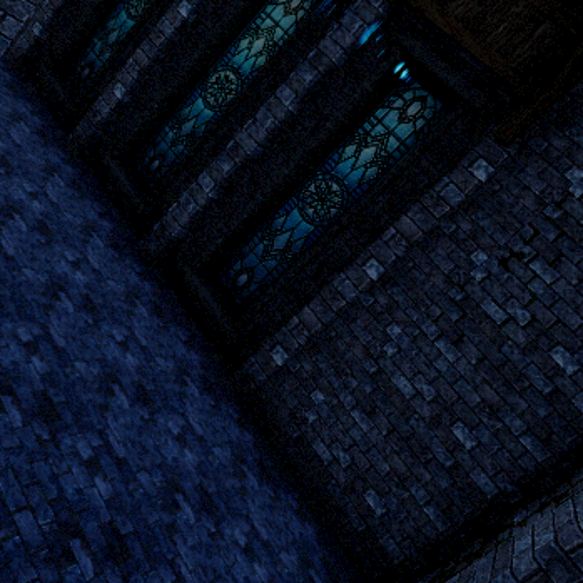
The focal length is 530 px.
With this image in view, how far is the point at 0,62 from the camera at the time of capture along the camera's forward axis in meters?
11.0

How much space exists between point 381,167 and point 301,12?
3.24 meters

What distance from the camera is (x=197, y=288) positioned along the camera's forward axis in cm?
901

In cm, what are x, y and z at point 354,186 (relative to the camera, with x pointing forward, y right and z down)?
(846, 98, -167)

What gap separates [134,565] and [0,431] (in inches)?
67.0

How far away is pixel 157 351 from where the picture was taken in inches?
301

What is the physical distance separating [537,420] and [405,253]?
8.76 feet

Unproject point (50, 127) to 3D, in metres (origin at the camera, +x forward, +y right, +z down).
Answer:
(10.51, -4.91, -3.34)

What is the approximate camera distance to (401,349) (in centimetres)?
754

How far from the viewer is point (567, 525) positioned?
154 inches

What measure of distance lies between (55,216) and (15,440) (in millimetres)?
4392

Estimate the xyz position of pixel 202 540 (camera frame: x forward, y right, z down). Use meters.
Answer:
(5.71, -0.95, 2.63)

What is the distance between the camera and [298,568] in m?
6.61

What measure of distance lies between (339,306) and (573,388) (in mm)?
3093

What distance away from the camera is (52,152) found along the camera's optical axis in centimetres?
972

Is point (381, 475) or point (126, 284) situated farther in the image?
point (126, 284)

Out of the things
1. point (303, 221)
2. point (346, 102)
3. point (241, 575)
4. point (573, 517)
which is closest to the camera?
point (573, 517)

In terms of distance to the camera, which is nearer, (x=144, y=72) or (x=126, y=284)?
(x=126, y=284)

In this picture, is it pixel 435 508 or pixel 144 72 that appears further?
pixel 144 72

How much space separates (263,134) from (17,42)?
22.5 ft

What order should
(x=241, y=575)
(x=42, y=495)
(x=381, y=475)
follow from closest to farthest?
(x=42, y=495) → (x=241, y=575) → (x=381, y=475)

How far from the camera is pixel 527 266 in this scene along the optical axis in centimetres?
699

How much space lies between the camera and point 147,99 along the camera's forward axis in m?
10.0
